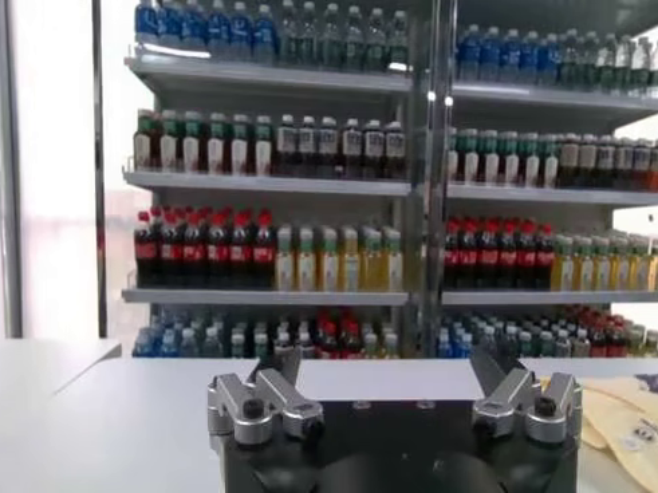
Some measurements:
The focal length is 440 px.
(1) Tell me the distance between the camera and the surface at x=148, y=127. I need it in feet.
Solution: 4.6
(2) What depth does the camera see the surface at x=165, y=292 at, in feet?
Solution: 4.5
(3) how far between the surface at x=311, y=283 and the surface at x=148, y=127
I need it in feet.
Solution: 2.3
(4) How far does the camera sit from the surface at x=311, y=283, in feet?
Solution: 4.7
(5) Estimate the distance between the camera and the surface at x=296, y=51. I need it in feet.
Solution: 4.7
